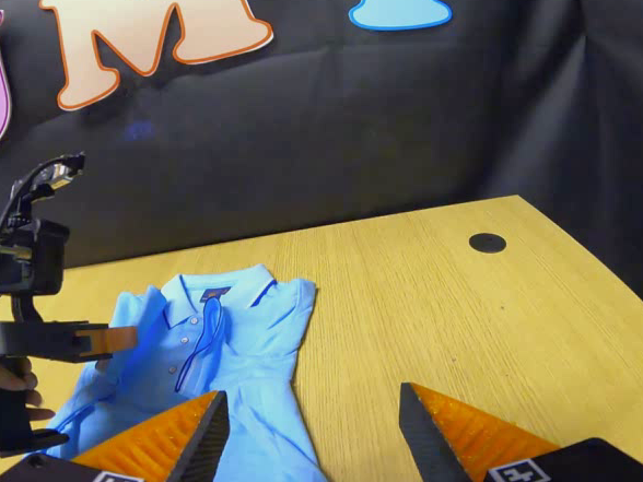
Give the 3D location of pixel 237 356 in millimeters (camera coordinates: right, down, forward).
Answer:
(-85, 135, 335)

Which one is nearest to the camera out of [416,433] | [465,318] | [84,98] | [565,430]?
[416,433]

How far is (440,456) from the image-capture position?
3.48 inches

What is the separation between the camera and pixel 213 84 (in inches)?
17.42

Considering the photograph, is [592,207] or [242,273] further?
[592,207]

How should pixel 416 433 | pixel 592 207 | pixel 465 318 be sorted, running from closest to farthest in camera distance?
1. pixel 416 433
2. pixel 465 318
3. pixel 592 207

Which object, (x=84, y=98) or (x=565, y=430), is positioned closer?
(x=565, y=430)

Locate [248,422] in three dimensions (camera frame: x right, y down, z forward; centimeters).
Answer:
(-6.1, 17.7, 25.8)

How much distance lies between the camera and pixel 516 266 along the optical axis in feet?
1.34

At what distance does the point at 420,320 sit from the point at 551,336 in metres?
0.15

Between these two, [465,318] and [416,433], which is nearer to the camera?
[416,433]

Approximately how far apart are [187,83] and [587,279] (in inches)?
24.70

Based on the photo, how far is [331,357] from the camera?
1.091 feet

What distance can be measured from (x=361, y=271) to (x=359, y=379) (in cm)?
18.7

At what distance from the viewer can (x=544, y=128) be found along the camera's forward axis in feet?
1.80

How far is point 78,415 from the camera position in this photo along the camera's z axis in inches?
10.21

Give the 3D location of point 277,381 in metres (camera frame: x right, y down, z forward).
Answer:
(-0.040, 0.148, 0.297)

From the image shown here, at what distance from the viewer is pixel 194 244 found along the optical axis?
1.911ft

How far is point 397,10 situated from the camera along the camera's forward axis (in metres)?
0.41

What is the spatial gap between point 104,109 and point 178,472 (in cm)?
54.8

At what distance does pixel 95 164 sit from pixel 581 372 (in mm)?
718

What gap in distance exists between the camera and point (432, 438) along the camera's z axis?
0.325 ft

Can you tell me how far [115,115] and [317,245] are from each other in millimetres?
395
